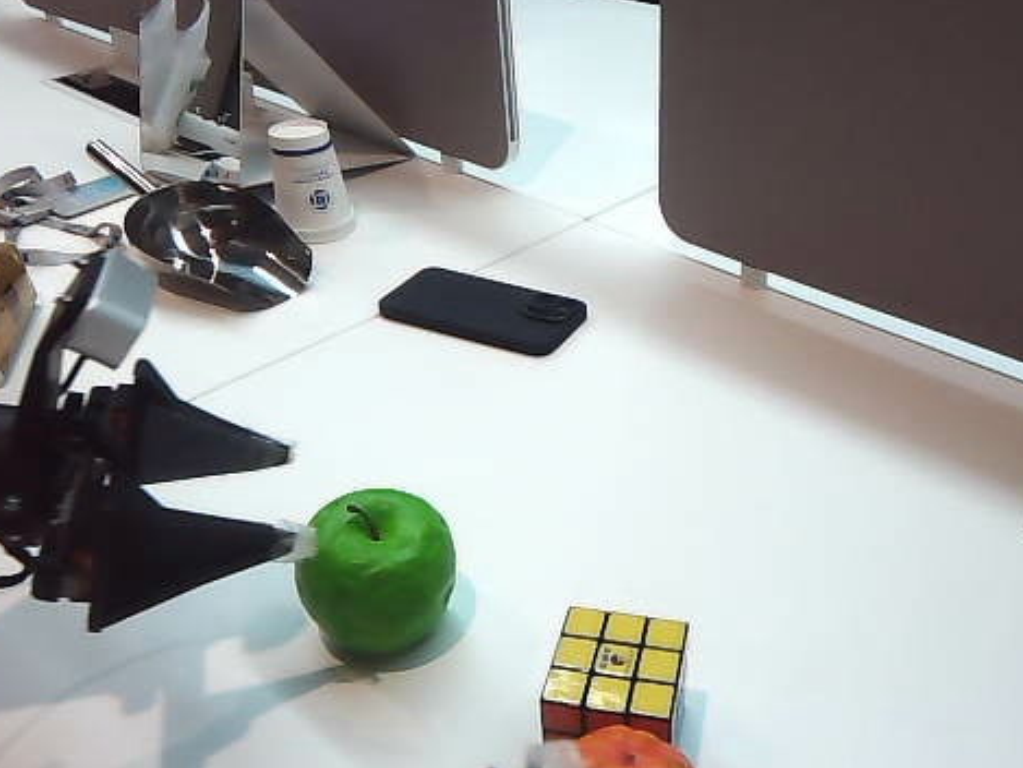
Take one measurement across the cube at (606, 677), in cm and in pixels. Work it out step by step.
Real size ≈ 5.7 cm
Endpoints: (548, 671), (678, 685)
Size in the image = √((678 - 548)² + (685 - 671)²) = 131 px
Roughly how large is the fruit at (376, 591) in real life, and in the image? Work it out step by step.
Real size ≈ 8.4 cm
Endpoints: (376, 489), (376, 655)
Size in the image = 655 - 489 = 166 px
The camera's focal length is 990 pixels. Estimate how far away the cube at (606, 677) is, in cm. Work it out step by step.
Depth = focal length · real size / size in the image = 990 · 5.7 / 131 = 43.1 cm
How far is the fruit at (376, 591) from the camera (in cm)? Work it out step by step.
Depth = focal length · real size / size in the image = 990 · 8.4 / 166 = 50.1 cm
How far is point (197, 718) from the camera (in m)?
0.49
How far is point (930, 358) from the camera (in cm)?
75.3
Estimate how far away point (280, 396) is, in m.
0.72
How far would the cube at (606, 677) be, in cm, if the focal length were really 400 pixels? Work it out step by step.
Depth = focal length · real size / size in the image = 400 · 5.7 / 131 = 17.4 cm
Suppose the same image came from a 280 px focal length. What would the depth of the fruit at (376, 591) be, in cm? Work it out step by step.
Depth = focal length · real size / size in the image = 280 · 8.4 / 166 = 14.2 cm
